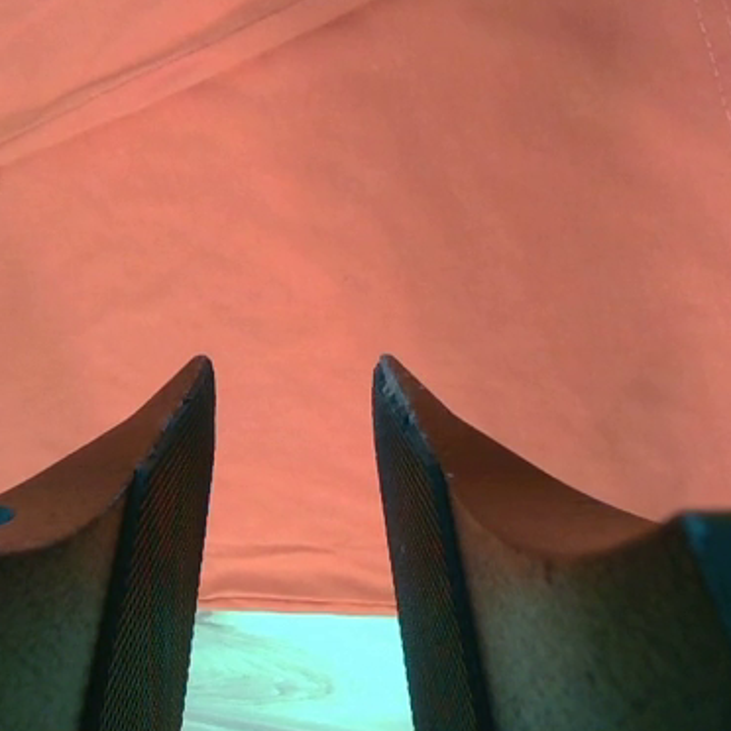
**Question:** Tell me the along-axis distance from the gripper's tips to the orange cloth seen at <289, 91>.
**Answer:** Roughly 5 in.

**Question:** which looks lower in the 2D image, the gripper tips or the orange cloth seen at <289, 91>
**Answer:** The gripper tips.

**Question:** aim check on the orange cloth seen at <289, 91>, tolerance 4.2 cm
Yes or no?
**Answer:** Yes.

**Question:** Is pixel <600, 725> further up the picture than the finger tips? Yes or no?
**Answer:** No.

